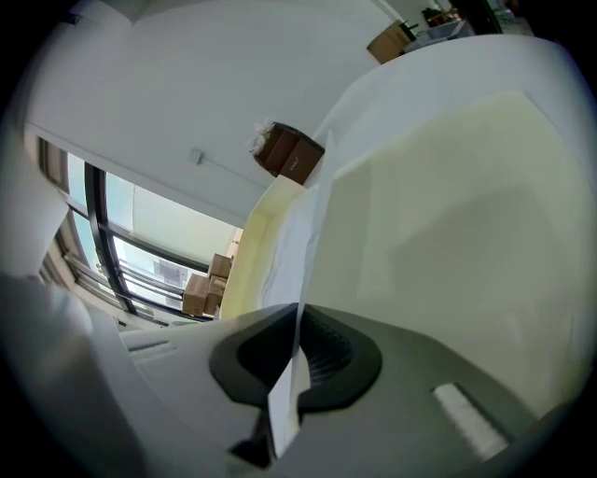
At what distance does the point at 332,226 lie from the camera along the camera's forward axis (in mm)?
165

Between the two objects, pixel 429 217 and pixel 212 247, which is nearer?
pixel 429 217

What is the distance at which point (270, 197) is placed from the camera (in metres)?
0.273

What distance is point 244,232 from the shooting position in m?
0.348

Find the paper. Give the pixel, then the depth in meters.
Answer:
(292, 247), 0.216 meters

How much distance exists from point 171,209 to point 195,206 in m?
0.577

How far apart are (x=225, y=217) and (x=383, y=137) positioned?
42.84 inches

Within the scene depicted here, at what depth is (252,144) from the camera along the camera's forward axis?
309mm

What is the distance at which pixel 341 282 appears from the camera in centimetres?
12.8

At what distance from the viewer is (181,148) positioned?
65.2 cm

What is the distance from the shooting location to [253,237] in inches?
14.07

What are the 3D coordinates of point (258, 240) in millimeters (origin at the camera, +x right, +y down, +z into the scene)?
(-109, 11, 362)

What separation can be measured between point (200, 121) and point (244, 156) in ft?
1.197

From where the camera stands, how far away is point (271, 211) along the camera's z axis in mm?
323

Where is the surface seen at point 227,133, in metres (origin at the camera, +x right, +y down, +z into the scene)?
(-0.445, -0.628, 0.687)

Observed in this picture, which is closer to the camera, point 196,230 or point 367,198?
point 367,198

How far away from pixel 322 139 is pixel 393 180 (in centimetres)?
25.4

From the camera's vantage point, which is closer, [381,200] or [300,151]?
[381,200]
